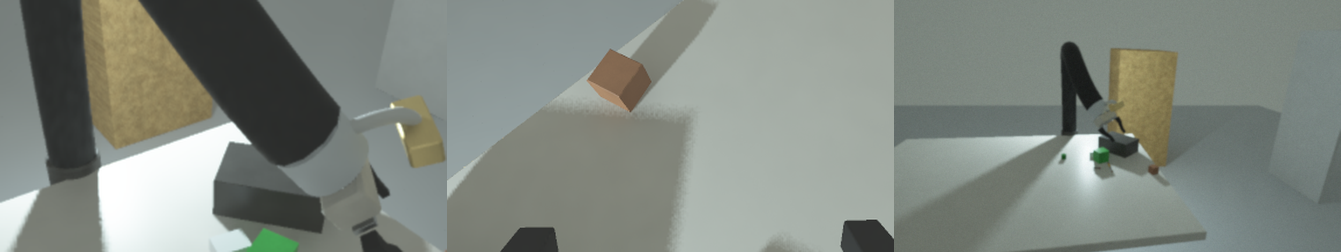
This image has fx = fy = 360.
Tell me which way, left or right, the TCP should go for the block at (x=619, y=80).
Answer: Left
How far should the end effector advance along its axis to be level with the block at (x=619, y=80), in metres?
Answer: 0.172 m
